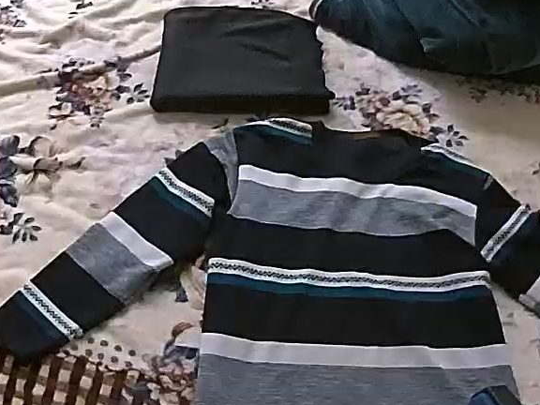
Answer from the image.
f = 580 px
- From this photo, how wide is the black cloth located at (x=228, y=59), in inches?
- My estimate is 11.6 inches.
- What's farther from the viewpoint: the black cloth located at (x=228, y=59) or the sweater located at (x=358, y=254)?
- The black cloth, it's more distant.
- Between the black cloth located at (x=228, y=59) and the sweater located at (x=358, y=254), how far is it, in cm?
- About 44.0 centimeters, straight-line.
